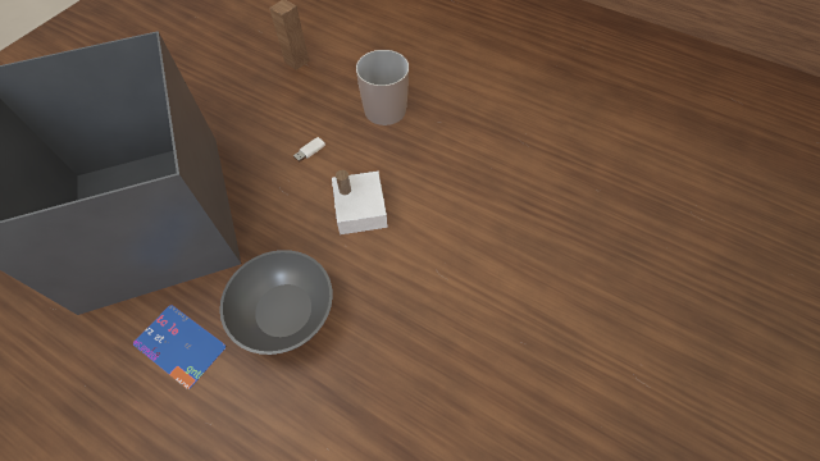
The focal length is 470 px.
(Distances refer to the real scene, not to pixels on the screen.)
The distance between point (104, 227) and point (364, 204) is 0.259 m.
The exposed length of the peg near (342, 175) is 0.030 m.
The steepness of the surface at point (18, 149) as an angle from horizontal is 90°.
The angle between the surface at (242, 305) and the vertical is 44°.
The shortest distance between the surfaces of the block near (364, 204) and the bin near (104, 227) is 0.119 m.
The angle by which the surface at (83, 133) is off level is 90°.
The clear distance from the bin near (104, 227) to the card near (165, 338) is 0.024 m.
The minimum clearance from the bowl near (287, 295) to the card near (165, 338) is 0.026 m.
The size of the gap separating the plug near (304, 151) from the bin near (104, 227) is 0.093 m.
